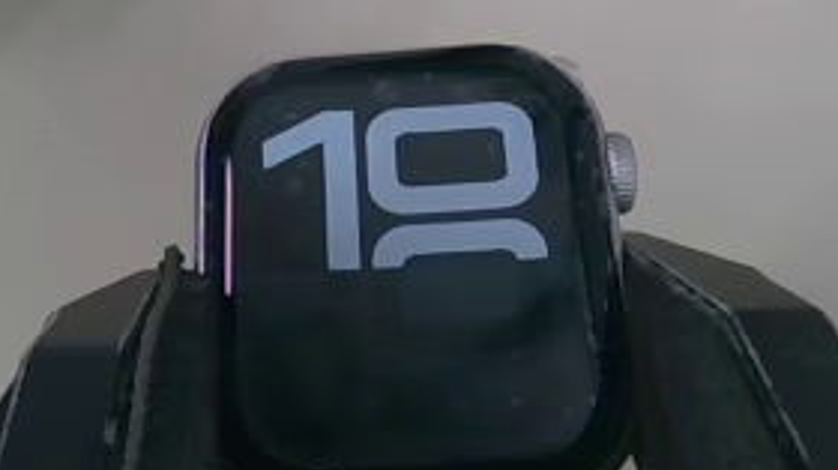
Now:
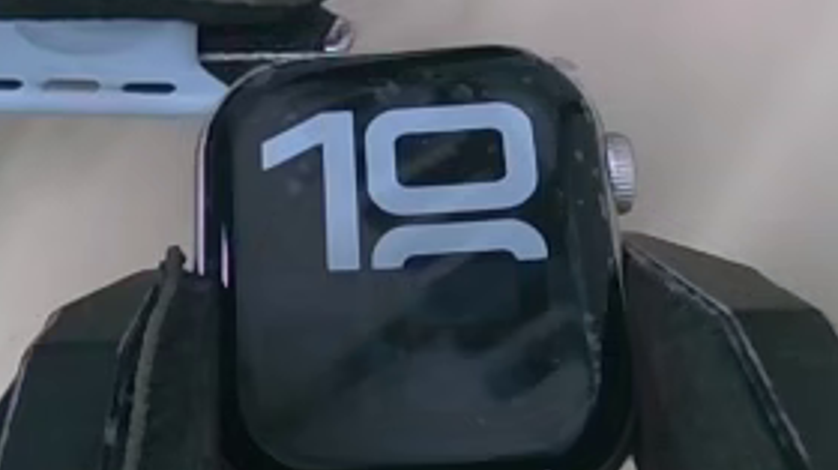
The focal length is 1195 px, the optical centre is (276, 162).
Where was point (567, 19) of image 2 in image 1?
out of view
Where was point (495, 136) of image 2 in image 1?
moved
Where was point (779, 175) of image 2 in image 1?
out of view
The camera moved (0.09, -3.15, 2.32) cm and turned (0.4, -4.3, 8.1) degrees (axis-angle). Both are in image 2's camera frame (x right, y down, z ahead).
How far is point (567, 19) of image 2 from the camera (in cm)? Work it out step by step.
In image 1: out of view, so can't triangulate
Depth: about 15.9 cm
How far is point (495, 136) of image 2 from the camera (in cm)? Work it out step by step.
In image 1: it moved, so can't triangulate
Depth: about 9.6 cm
